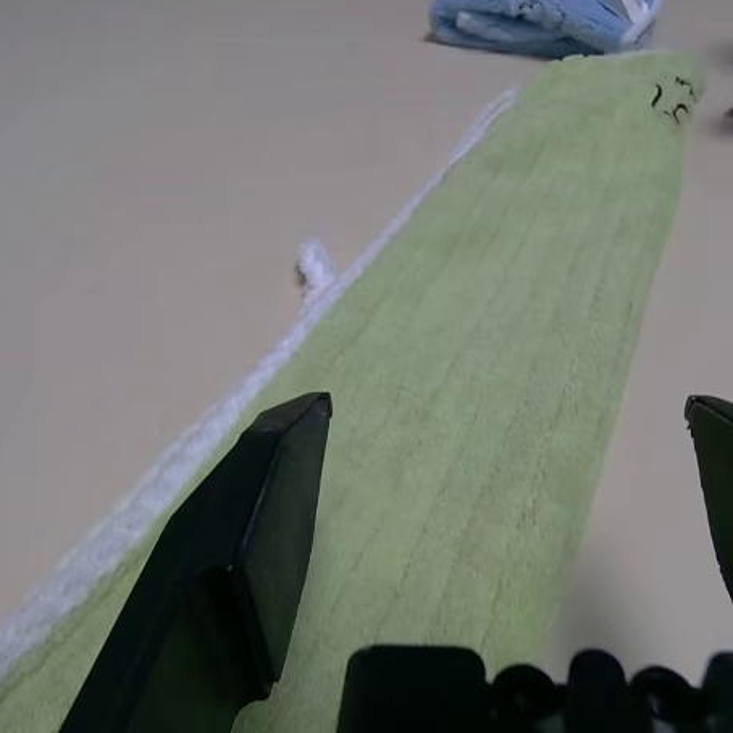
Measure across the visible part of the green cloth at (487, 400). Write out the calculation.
Physical span ≈ 10.2 cm
Edges: (304, 344), (608, 438)
Apparent span = sqrt((608 - 304)^2 + (438 - 344)^2) = 318 px
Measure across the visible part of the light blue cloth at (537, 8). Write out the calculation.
Physical span ≈ 13.0 cm
Edges: (431, 8), (659, 8)
Apparent span = 659 - 431 = 228 px
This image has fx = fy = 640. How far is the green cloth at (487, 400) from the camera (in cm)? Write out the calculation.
Distance from the camera = focal length * physical span / apparent span = 640 * 10.2 / 318 = 20.5 cm
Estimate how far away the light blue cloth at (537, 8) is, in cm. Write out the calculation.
Distance from the camera = focal length * physical span / apparent span = 640 * 13.0 / 228 = 36.5 cm
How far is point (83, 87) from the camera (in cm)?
35.1
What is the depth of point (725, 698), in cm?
6.1
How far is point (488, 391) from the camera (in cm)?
19.7
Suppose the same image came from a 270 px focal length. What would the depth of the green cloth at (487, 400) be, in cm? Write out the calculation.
Distance from the camera = focal length * physical span / apparent span = 270 * 10.2 / 318 = 8.7 cm
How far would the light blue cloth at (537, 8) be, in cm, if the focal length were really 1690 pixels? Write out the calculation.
Distance from the camera = focal length * physical span / apparent span = 1690 * 13.0 / 228 = 96.4 cm
